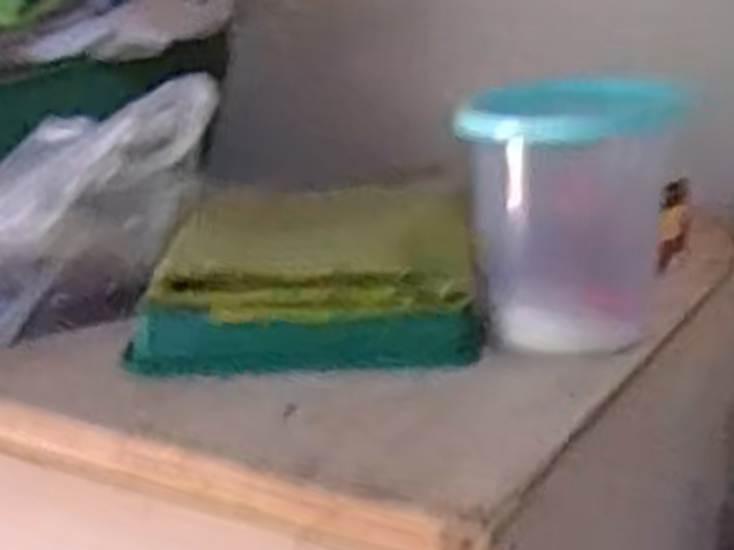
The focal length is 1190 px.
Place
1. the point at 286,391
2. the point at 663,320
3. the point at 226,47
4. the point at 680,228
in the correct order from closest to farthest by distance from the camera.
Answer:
the point at 286,391 → the point at 663,320 → the point at 680,228 → the point at 226,47

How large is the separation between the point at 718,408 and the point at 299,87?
2.193ft

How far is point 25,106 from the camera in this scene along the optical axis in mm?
1150

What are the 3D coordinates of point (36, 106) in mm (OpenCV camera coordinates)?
(-325, -169, 1157)

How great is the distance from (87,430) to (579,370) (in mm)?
313

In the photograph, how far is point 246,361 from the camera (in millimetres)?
774

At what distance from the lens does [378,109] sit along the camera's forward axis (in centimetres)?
141.6

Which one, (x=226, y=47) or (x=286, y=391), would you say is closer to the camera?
(x=286, y=391)

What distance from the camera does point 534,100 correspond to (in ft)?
2.640

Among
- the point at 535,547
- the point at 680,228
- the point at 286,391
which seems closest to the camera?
the point at 535,547

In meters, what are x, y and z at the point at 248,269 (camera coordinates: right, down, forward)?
(-0.078, -0.004, 0.790)

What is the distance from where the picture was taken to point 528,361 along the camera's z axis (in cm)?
79.9

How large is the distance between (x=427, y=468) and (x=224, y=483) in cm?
11.4

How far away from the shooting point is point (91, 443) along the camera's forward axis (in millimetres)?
737

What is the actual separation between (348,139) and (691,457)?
2.008 ft

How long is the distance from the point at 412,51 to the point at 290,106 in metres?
0.156

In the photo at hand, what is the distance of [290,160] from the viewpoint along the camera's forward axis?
1.432m

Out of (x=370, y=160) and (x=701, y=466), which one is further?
(x=370, y=160)

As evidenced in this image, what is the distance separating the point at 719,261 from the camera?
944mm

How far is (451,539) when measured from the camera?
24.09 inches

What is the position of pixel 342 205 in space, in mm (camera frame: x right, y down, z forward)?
(-20, -53, 927)

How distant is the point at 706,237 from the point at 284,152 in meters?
0.591

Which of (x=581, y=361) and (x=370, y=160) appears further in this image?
(x=370, y=160)
